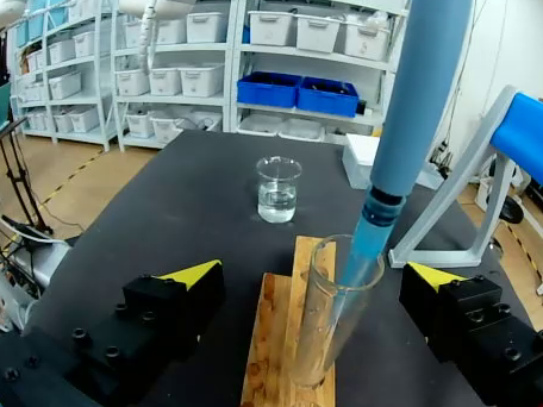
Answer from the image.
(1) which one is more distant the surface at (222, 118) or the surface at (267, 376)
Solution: surface at (222, 118)
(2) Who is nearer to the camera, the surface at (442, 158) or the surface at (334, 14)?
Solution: surface at (334, 14)
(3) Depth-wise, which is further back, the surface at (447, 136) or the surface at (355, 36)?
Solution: surface at (447, 136)
